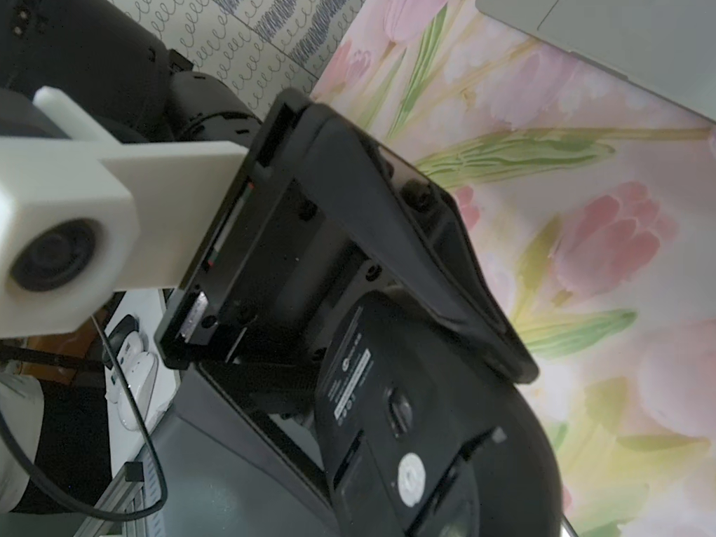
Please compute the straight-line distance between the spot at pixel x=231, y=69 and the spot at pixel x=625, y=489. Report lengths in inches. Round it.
about 24 in
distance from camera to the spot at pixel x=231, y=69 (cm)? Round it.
about 63 cm
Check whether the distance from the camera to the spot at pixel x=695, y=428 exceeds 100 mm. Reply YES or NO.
YES
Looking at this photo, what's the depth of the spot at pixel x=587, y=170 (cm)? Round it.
about 33 cm
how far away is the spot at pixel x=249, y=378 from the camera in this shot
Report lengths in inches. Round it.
about 6 in
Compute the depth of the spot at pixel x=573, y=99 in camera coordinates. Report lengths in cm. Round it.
about 35 cm
